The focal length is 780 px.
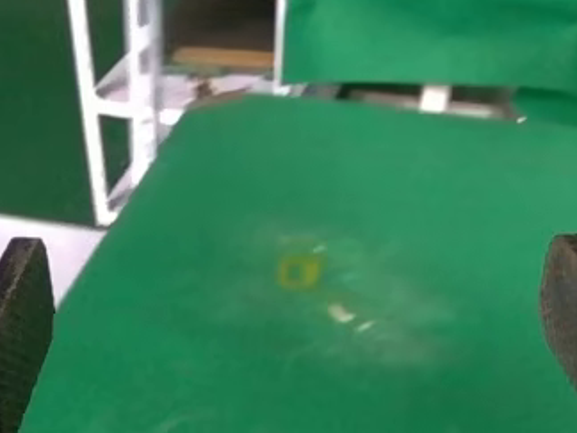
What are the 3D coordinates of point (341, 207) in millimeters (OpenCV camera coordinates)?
(42, -8, 643)

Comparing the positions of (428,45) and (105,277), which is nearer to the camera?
(105,277)

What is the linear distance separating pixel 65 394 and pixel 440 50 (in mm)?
1036

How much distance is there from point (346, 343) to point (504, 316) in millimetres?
118

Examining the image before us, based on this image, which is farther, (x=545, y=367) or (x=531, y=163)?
(x=531, y=163)

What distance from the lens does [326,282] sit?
56.8cm

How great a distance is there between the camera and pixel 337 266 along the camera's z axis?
1.916ft

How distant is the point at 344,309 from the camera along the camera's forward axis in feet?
1.793

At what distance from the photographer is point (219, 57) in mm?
1781

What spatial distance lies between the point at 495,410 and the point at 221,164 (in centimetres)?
32.0

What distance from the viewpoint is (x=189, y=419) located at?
0.459 m

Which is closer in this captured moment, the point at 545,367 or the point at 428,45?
the point at 545,367

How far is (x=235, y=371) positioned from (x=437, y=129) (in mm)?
368

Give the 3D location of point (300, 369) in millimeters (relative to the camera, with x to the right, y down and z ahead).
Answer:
(6, 98, 499)

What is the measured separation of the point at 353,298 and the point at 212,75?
1.299m

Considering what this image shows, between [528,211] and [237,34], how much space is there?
134.7 cm

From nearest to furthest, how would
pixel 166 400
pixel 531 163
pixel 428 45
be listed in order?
1. pixel 166 400
2. pixel 531 163
3. pixel 428 45

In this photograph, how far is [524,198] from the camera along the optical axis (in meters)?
0.670

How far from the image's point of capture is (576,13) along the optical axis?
50.70 inches

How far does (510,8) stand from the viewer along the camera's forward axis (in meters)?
1.296

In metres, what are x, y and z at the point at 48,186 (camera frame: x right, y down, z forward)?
(-0.605, -0.077, 1.916)

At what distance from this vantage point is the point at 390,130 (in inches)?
29.49

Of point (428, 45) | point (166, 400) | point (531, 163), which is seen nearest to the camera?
point (166, 400)
